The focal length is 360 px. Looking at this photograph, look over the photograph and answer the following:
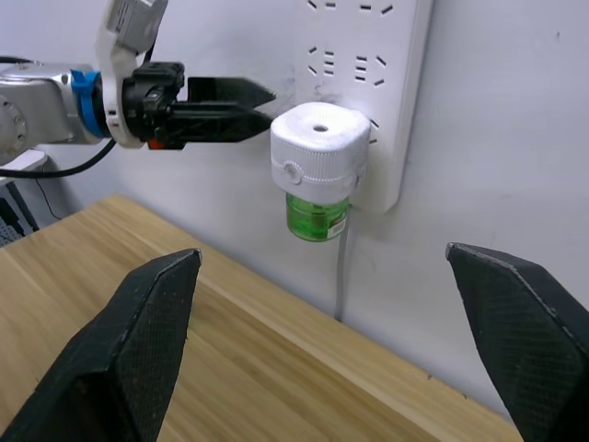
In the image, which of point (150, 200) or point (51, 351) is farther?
point (150, 200)

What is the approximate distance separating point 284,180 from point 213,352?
244 mm

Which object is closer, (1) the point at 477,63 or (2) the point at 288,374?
(1) the point at 477,63

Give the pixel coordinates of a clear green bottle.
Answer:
(316, 217)

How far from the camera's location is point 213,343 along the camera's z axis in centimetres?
39.2

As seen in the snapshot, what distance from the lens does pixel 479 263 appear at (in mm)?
88

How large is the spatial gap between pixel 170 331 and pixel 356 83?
208 millimetres

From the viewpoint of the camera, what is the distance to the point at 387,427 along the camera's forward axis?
32.0 centimetres

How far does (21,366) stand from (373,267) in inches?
15.11

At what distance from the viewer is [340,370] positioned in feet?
1.199

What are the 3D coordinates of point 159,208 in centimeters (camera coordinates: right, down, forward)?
(-22.7, -2.1, 60.7)

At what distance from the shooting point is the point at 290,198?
23.2cm

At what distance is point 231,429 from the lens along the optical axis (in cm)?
31.9

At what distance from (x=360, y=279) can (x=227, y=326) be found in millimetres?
160

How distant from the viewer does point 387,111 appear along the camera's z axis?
0.764ft

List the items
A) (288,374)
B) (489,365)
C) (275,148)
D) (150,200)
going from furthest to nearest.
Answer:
(150,200)
(288,374)
(275,148)
(489,365)

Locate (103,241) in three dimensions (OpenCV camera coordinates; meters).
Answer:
(-0.291, 0.031, 0.546)

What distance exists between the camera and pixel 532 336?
0.068m
